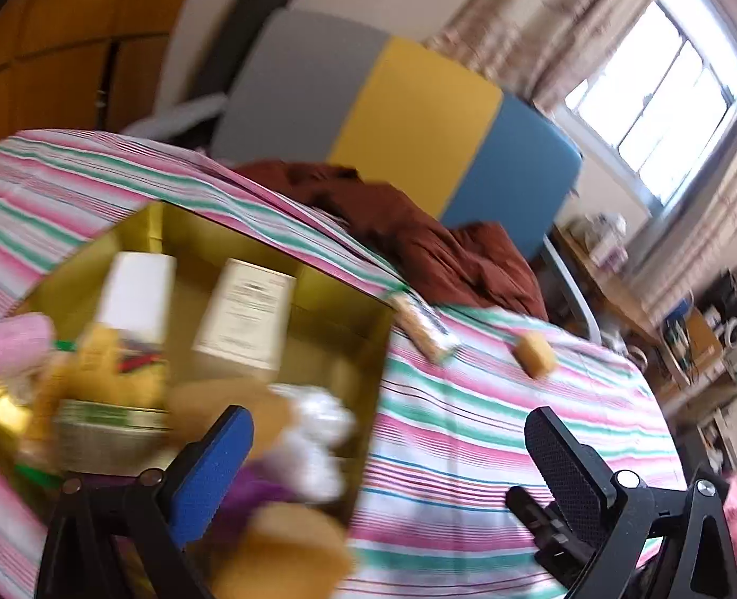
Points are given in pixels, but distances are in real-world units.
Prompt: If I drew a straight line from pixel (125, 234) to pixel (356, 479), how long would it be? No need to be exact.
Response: about 29 centimeters

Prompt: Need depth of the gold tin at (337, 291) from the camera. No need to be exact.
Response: about 30 centimeters

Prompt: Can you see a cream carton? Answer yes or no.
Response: yes

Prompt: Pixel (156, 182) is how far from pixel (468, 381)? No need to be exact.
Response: about 49 centimeters

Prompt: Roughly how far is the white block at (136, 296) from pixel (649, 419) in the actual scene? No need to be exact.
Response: about 93 centimeters

